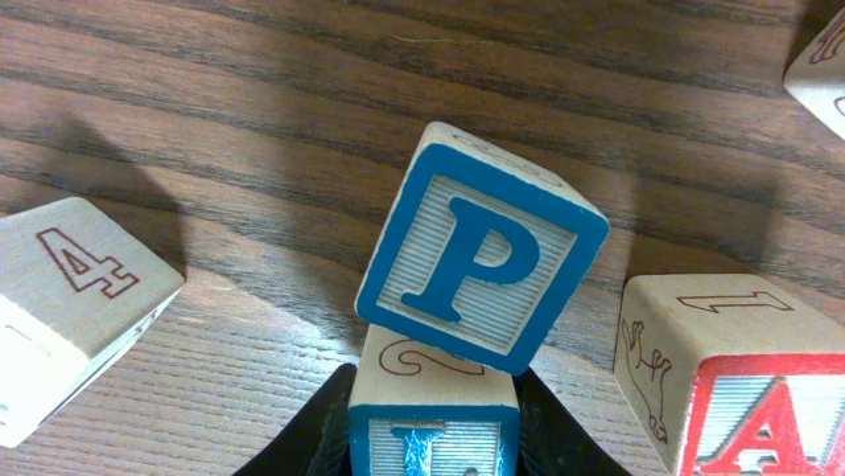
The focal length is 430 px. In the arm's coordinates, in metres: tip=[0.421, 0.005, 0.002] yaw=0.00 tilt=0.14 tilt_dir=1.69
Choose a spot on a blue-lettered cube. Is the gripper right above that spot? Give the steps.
Blue-lettered cube: pixel (432, 403)
Spot straight below the gripper: (421, 390)
Error right in the image ≈ 0.002 m
Error up in the image ≈ 0.015 m, ignoring height (the point only appears below the landing spot because of the viewpoint)
Image right, in the arm's axes = (cos(yaw), sin(yaw)) = (cos(0.00), sin(0.00)) = (1.000, 0.000)
Image up, in the arm's axes = (-sin(yaw), cos(yaw)) = (0.000, 1.000)
Move = error right × image right + error up × image up = 0.002 × (1.000, 0.000) + 0.015 × (0.000, 1.000) = (0.002, 0.015) m
Target = tip + move = (0.421, 0.005) + (0.002, 0.015) = (0.423, 0.020) m
Distance to move = √(0.002² + 0.015²) = 0.015 m
Lined up (within 0.02 m)? 0.015 < 0.02, so yes
